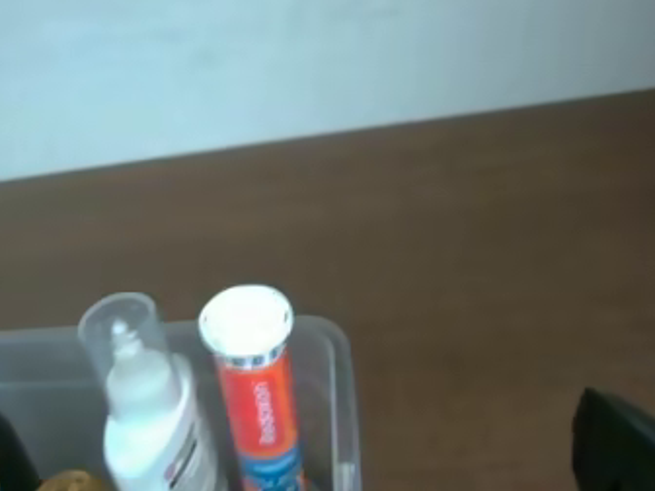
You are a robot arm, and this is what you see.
Q1. the camera and point 377,472 more than 20 centimeters apart? Answer yes or no.
A1. yes

Q2. the camera and point 521,476 more than 70 centimeters apart? Answer yes or no.
A2. no

Q3. the camera and point 316,10 more than 30 centimeters apart? Answer yes or no.
A3. yes

Q4. the camera and point 289,217 more than 100 centimeters apart? Answer yes or no.
A4. no

Q5. the camera and point 521,410 more than 80 centimeters apart? Answer yes or no.
A5. no

